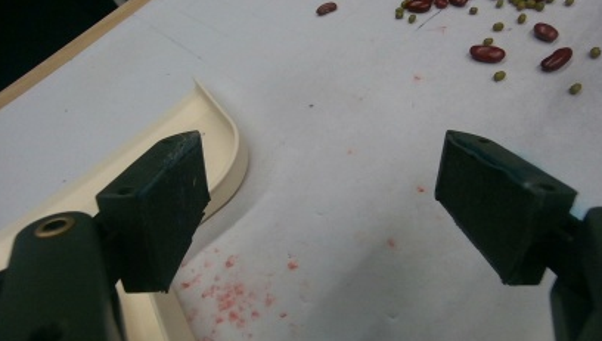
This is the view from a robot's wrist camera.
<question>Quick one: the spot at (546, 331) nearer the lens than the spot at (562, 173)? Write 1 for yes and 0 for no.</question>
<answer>1</answer>
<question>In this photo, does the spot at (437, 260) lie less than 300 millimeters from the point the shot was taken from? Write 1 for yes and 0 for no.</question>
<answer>1</answer>
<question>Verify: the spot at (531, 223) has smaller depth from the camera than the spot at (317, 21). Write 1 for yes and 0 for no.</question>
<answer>1</answer>
